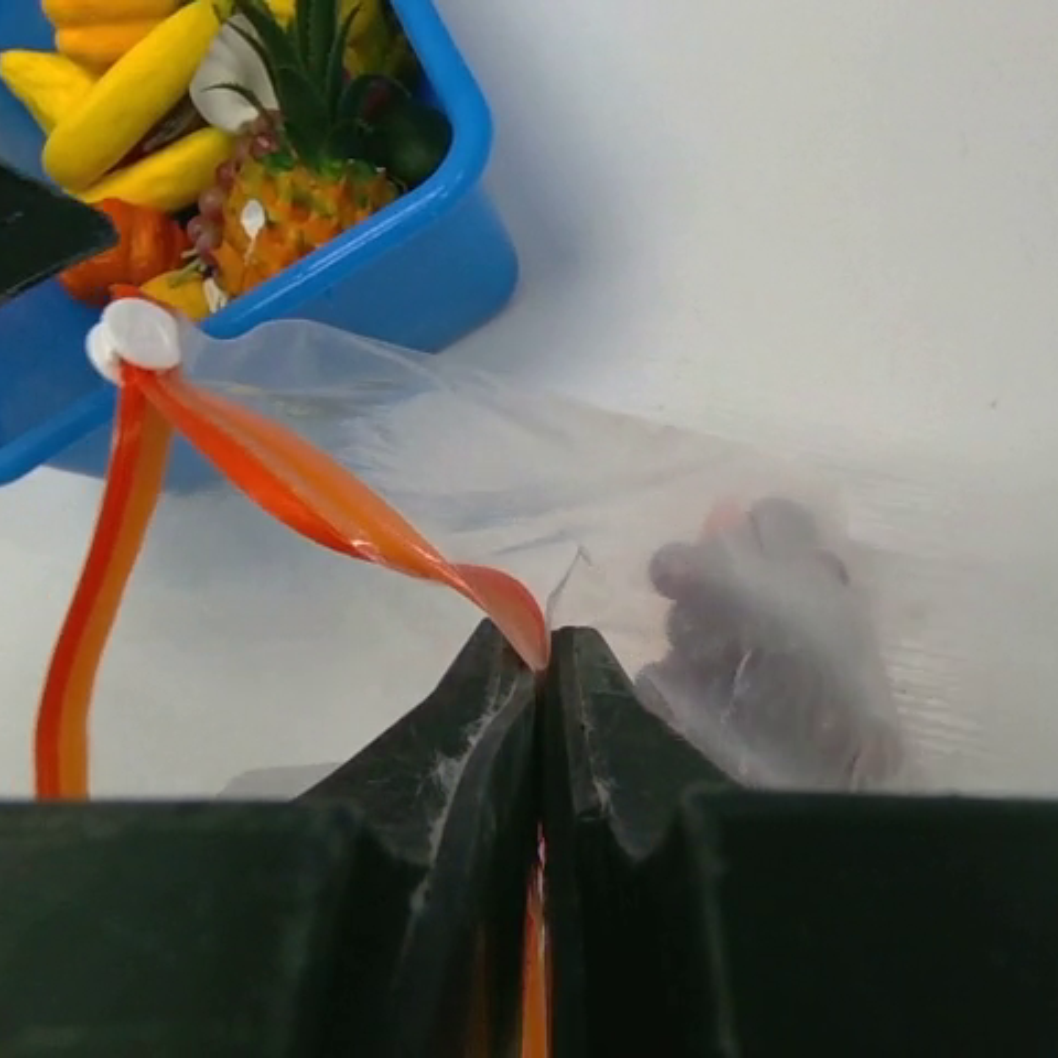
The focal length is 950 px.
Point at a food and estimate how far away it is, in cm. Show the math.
Position in the image: (150, 247)
Edge pixels: (102, 304), (152, 210)
Size in pixels = √((152 - 102)² + (304 - 210)²) = 106 px
True size ≈ 6.3 cm
Distance from the camera = focal length × true size / size in pixels = 950 × 6.3 / 106 = 56.5 cm
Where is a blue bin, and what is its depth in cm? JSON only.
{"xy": [408, 281], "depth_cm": 44.9}
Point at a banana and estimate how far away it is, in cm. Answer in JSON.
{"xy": [144, 82], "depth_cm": 53.9}
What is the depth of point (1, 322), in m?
0.516
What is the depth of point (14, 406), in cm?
49.3
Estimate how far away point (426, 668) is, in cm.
46.8
